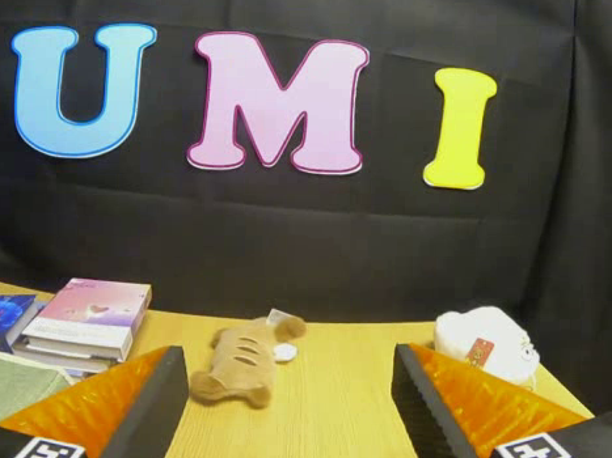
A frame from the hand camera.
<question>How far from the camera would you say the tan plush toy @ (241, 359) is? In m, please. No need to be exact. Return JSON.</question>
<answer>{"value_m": 0.59}</answer>
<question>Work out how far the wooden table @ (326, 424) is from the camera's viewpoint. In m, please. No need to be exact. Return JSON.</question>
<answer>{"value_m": 0.52}</answer>
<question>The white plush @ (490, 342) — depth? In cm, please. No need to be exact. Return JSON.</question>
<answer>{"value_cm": 56}</answer>
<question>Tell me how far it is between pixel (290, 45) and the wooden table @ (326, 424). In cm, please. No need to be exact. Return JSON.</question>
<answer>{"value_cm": 78}</answer>
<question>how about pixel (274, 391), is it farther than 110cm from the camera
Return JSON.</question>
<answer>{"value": false}</answer>
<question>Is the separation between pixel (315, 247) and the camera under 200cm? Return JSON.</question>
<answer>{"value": true}</answer>
